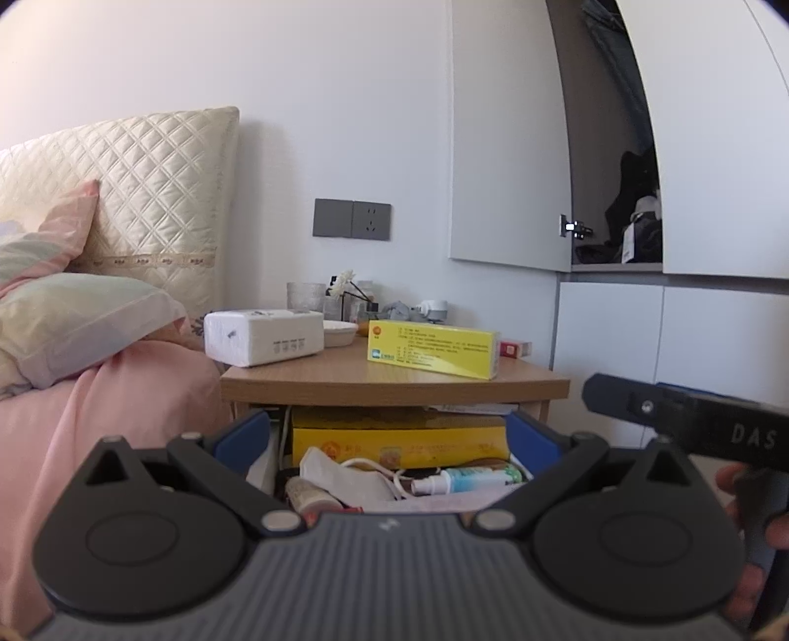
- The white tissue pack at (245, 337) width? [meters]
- 0.061m
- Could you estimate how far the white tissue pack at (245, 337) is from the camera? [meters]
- 0.378m
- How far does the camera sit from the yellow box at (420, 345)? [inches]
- 17.2in
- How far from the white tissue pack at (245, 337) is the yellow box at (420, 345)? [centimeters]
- 20.3cm
